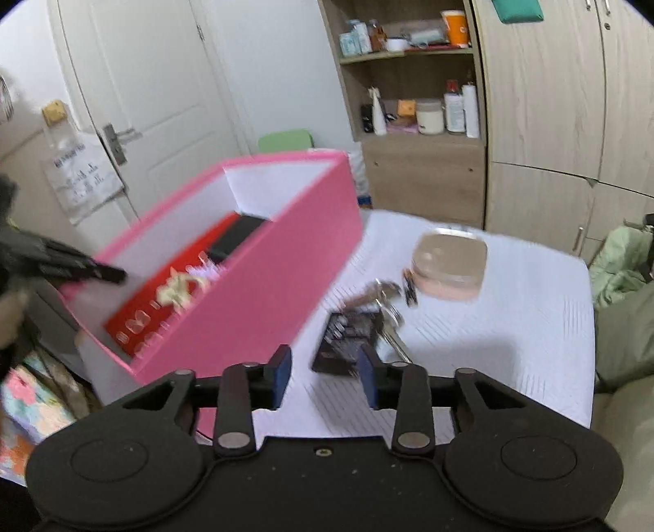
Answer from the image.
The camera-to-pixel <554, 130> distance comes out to 61.5 cm.
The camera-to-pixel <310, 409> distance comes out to 22.8 cm.
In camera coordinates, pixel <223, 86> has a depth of 143.0 cm.
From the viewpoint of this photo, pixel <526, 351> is 21.4 cm away.
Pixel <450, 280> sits 26.0 cm from the camera.
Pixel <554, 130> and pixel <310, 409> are 96.2 cm apart.
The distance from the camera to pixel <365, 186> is 134.0 cm.
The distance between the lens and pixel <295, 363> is 26.8 cm.
